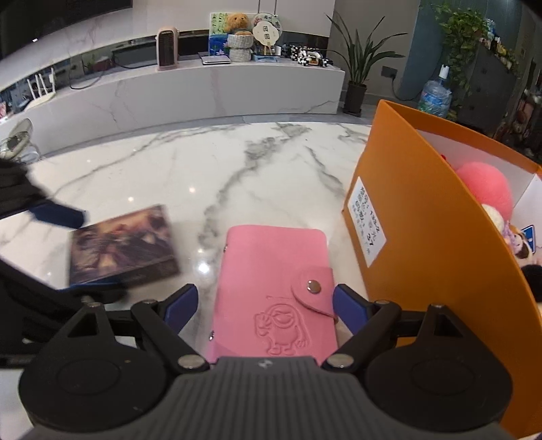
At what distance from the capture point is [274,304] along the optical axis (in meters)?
0.146

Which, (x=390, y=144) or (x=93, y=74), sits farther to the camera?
(x=93, y=74)

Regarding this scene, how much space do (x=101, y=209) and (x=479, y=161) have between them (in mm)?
388

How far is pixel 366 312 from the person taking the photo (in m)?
0.095

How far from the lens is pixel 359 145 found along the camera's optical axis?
345 millimetres

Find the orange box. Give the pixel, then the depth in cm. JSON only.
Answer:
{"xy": [423, 220], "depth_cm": 11.4}

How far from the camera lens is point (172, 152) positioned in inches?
11.51

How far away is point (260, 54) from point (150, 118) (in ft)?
2.308

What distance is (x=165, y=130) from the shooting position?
1.184 m

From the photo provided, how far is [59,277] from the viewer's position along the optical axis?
0.524 ft

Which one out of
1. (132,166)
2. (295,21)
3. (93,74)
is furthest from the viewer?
(295,21)

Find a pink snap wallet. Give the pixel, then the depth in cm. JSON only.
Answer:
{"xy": [271, 264], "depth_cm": 16.5}

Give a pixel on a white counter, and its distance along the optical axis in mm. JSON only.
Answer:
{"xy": [203, 91], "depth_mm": 1157}

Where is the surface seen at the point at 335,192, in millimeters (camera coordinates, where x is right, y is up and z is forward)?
(73, 38, 261)

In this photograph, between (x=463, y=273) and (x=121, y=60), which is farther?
(x=121, y=60)

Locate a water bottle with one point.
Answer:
[435, 96]

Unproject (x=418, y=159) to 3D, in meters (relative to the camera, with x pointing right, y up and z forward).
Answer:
(0.083, 0.037, 0.117)

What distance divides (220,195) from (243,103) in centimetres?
122.5

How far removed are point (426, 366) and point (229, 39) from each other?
58.93 inches

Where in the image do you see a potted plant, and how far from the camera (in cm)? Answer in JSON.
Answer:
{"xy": [359, 68], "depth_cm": 132.2}

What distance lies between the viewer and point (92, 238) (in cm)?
16.2

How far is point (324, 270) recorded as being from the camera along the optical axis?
16.2 centimetres
